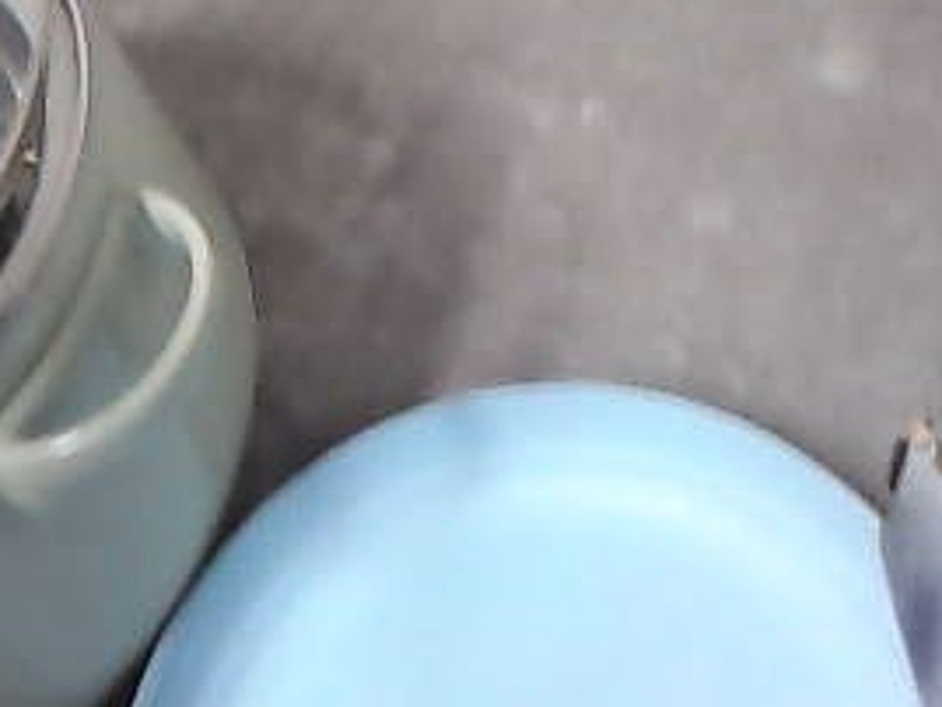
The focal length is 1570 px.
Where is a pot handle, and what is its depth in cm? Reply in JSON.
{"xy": [29, 463], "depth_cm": 32.7}
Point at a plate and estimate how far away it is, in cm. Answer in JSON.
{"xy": [551, 663], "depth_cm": 38.7}
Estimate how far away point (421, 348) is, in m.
0.456
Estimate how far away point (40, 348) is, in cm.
33.6
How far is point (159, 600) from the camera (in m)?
0.394
